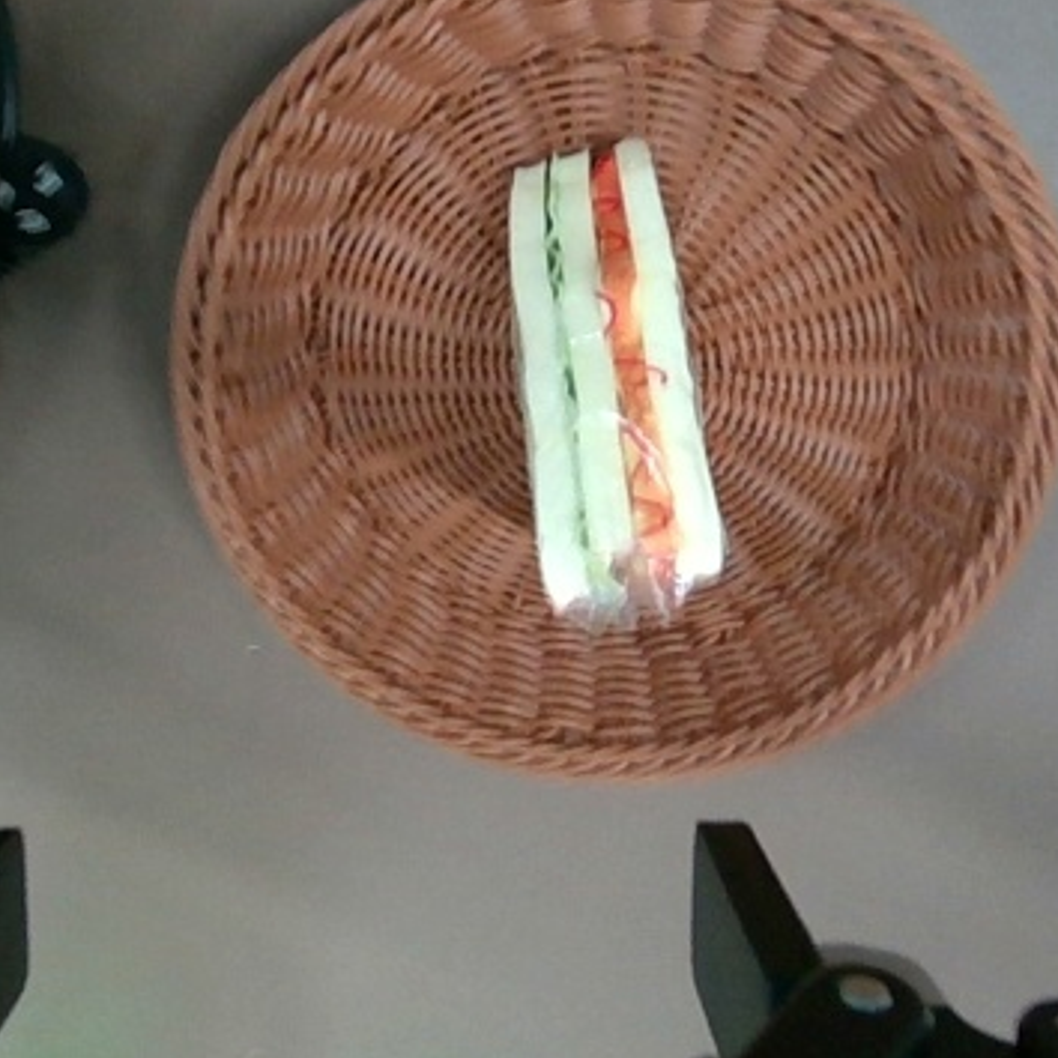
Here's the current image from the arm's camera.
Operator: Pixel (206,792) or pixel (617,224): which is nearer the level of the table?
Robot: Pixel (206,792).
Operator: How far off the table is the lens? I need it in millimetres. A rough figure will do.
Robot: 414 mm.
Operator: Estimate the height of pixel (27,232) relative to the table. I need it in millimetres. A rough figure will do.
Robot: 21 mm.
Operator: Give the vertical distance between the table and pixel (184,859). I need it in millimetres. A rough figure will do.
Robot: 0 mm.
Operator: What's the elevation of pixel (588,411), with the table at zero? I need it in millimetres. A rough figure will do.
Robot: 98 mm.
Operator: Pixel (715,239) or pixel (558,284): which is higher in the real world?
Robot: Pixel (558,284).
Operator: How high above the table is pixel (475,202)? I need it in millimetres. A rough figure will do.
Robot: 15 mm.
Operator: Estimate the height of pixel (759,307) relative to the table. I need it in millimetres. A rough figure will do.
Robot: 20 mm.
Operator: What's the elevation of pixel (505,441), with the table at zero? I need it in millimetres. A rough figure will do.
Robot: 17 mm.
